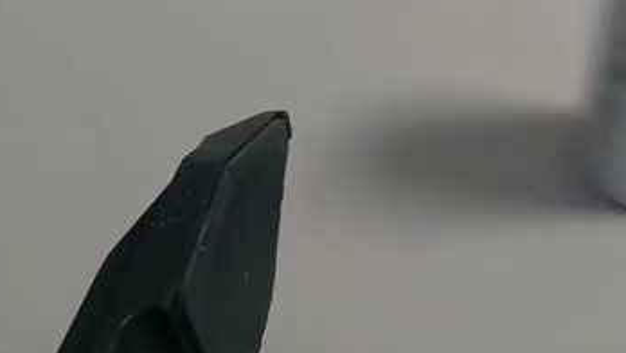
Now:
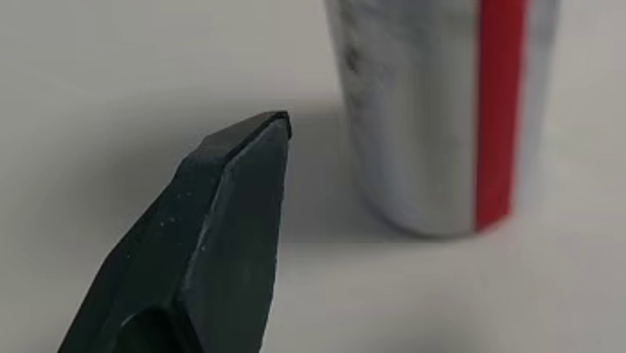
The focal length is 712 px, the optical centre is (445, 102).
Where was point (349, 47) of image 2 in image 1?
[618, 65]
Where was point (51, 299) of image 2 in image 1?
[356, 232]
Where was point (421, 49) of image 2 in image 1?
out of view
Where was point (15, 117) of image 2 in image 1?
[301, 99]
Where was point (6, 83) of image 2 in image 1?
[288, 73]
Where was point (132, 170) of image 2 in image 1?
[397, 145]
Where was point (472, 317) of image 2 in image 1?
out of view
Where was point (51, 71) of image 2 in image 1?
[320, 66]
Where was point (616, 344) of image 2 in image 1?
out of view
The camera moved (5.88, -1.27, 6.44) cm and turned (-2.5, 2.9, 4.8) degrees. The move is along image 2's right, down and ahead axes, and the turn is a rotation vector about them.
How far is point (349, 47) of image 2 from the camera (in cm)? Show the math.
Match in image 1: (618, 65)
Lens distortion: small
With the camera's turn undone = (618, 65) rotated by (2.5, -2.9, -4.8) degrees = (576, 22)
Shift in x = 576 − 349 = 227 px
Pixels from centre = 576 − 445 = 131 px
Depth = (focal length × move right − pixels from centre × move ahead) / shift = (712 × 5.88 − 131 × 6.44) / 227 = (4186.56 − 843.64) / 227 = 3342.92 / 227 = 14.7 cm
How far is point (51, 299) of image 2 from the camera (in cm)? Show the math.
Match in image 1: (356, 232)
Lens distortion: too large to triangulate
Estimated depth ≈ 17.3 cm
